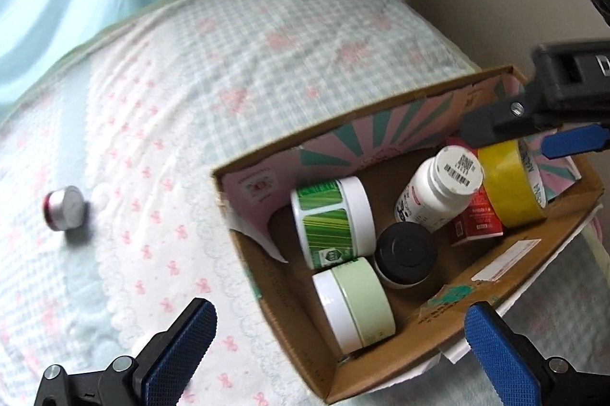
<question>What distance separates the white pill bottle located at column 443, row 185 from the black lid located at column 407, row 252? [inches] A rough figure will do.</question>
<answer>3 inches</answer>
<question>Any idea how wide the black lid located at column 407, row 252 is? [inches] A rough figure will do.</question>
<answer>2 inches</answer>
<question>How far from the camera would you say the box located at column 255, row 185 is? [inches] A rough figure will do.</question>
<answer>9 inches</answer>
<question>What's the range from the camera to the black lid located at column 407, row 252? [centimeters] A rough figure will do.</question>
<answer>23 centimeters</answer>
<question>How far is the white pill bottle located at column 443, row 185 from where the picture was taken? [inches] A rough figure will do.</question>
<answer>8 inches</answer>
